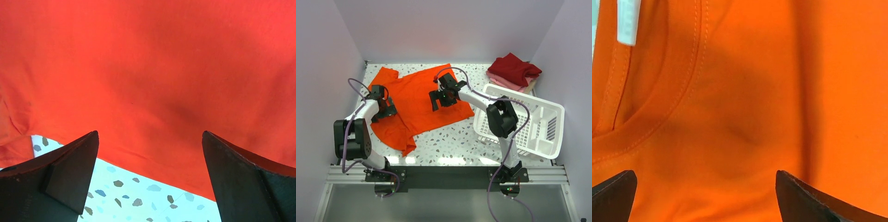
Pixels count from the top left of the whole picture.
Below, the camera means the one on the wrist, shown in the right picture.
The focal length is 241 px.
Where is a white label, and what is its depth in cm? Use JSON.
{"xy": [629, 13], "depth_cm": 12.7}
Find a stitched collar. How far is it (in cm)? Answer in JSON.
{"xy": [631, 137], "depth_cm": 16.5}
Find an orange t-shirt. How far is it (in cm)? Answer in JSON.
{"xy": [776, 97], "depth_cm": 15.7}
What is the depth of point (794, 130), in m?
0.17
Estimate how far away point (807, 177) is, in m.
0.18
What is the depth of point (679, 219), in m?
0.20
